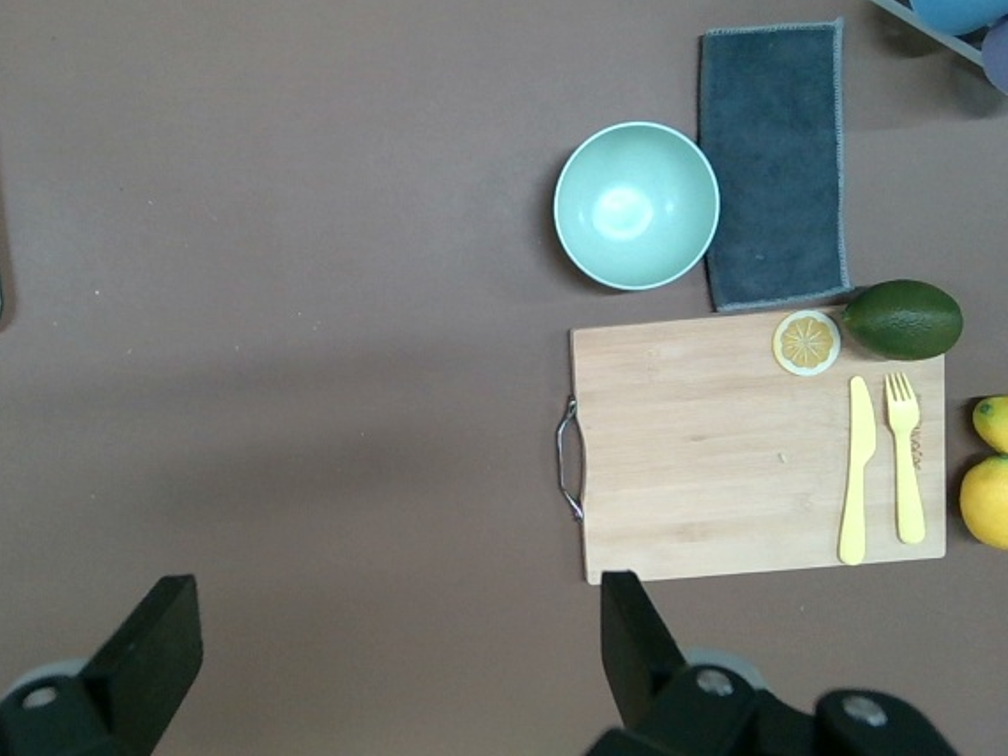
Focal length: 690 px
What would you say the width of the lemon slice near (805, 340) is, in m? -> 0.057 metres
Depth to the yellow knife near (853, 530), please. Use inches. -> 24.1 inches
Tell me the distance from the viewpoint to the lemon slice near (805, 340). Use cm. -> 59.6 centimetres
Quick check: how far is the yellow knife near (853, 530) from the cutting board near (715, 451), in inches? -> 5.8 inches
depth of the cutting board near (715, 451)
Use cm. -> 60.9 centimetres
